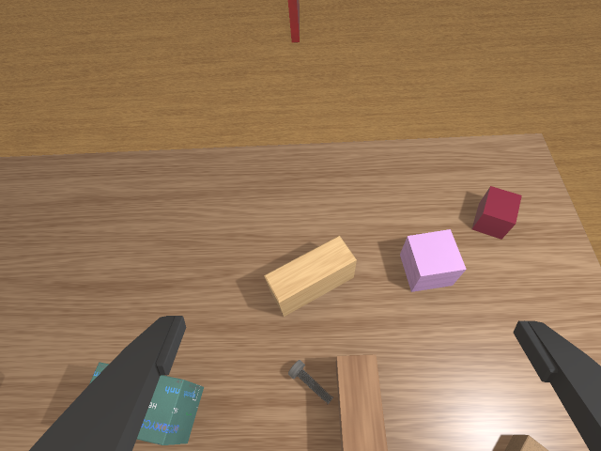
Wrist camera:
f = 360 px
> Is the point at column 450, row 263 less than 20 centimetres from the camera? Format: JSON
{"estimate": false}
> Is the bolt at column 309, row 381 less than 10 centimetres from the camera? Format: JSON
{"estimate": false}
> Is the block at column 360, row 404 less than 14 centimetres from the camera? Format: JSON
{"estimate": false}
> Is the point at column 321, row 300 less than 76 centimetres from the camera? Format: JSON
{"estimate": true}
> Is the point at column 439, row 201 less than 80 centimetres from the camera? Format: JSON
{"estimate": true}
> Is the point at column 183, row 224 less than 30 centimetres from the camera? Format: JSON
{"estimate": false}
